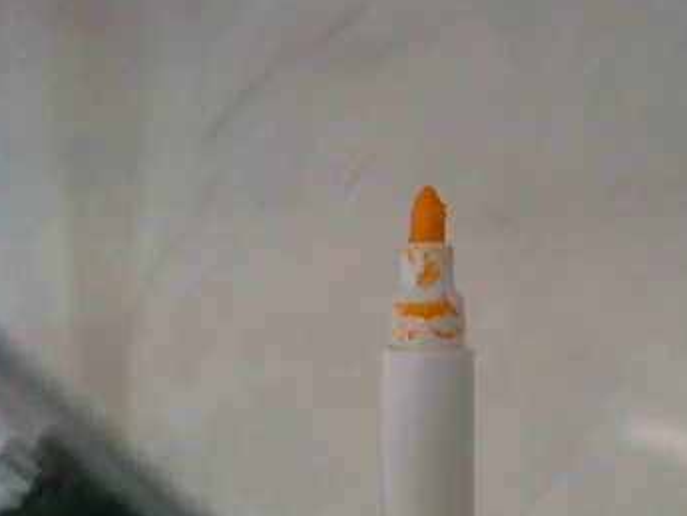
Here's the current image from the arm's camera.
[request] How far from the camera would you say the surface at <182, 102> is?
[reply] 31.5 cm
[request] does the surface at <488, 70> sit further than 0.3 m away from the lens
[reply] no
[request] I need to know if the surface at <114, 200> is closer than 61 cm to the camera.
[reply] yes
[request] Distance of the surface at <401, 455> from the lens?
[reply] 7.3 cm
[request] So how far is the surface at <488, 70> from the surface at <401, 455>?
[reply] 13.3 cm
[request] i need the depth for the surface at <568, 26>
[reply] 16.7 cm
